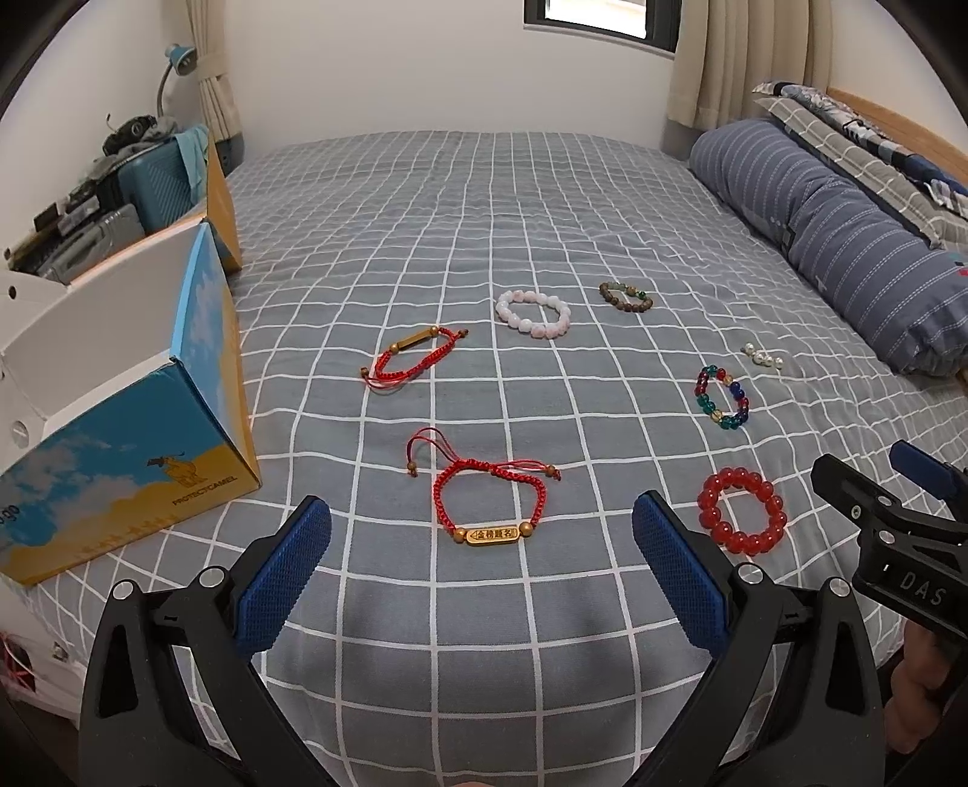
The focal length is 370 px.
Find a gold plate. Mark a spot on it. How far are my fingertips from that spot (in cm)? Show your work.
Where the fingertips would meet: pixel (480, 495), depth ≈ 13.1 cm
Gold plate: pixel (485, 536), depth ≈ 19.5 cm
Forward = object depth - fingertip depth = 19.5 - 13.1 = 6.4 cm
Right of the fingertips ≈ 0.3 cm
Down from the fingertips ≈ 4.1 cm
Total distance = √(forward² + right² + down²) = √(6.4² + 0.3² + 4.1²) = 7.6 cm
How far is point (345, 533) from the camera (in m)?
0.194
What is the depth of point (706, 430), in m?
0.249
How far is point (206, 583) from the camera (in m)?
0.058
